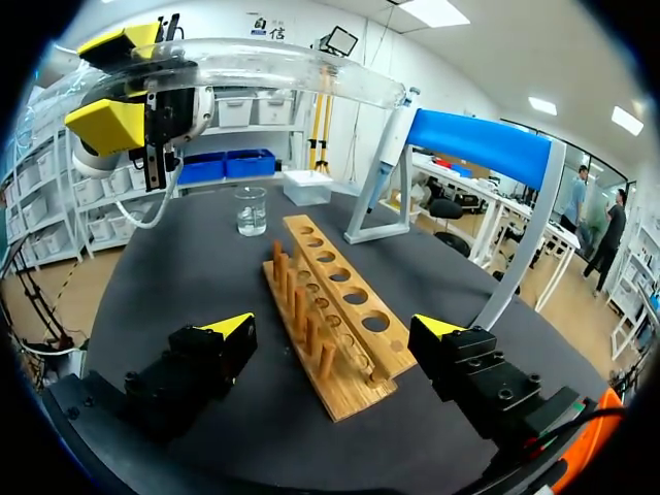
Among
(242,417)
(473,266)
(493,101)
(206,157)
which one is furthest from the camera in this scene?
(493,101)

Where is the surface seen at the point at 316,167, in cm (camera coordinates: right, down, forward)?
(-17.7, -70.1, 200.2)

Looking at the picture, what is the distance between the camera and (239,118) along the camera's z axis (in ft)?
4.390

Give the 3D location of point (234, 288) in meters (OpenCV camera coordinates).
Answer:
(-0.142, 0.067, 0.281)

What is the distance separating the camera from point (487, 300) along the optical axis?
29.6cm

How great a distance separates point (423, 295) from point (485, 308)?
11.0 cm

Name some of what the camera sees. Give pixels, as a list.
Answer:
- beaker [251,210]
- tube [278,70]

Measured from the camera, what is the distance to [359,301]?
11.33 inches

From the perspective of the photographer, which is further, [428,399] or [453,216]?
[453,216]

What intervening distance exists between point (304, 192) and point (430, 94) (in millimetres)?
3419

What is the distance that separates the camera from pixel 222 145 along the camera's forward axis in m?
1.863

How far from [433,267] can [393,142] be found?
23.1cm

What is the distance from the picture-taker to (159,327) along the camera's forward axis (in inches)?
7.54

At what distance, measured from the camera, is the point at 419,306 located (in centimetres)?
28.5

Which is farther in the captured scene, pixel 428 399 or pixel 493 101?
pixel 493 101

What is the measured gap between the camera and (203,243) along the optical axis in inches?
14.41

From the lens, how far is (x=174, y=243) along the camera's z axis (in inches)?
13.79

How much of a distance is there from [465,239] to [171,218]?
7.700 ft
